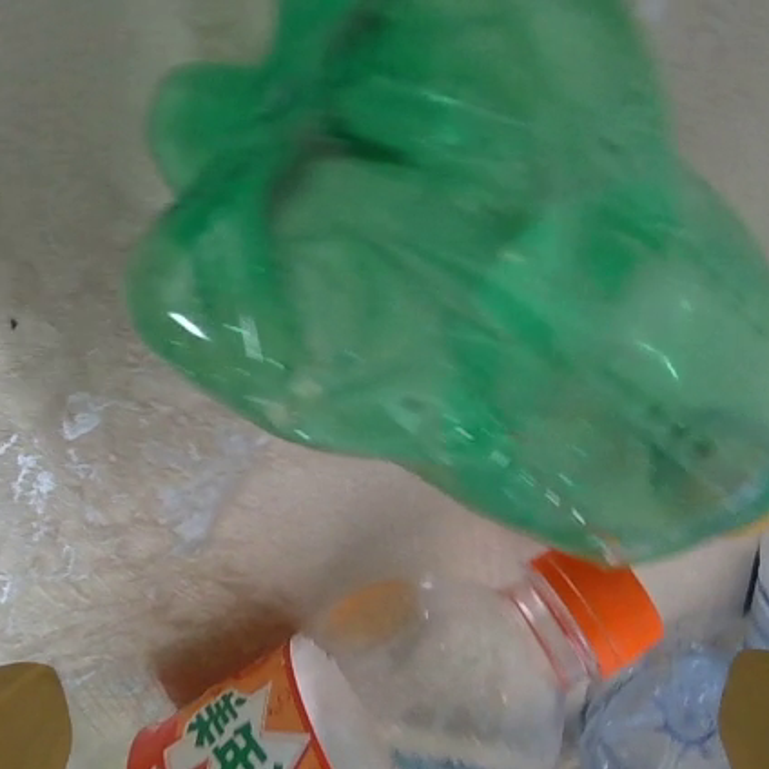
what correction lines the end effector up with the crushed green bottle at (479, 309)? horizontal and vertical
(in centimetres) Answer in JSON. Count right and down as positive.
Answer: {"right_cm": 0.9, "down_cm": -5.1}
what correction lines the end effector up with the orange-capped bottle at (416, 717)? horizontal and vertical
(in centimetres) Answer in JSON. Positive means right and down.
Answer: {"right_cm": 0.6, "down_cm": 4.8}
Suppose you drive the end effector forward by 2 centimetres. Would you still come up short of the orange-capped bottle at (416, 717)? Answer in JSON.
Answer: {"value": true}
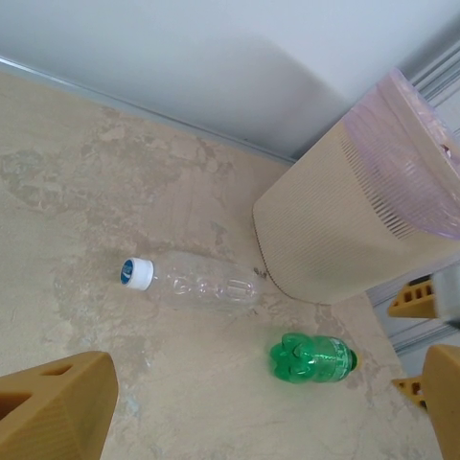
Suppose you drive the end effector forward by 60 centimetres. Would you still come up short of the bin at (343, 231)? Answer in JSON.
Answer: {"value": false}
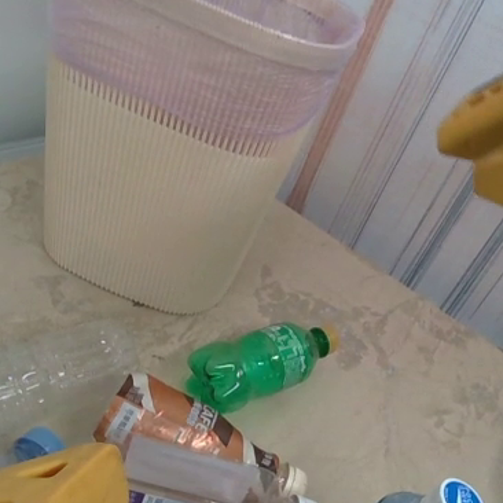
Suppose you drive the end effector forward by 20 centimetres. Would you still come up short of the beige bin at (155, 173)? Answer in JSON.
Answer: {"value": true}
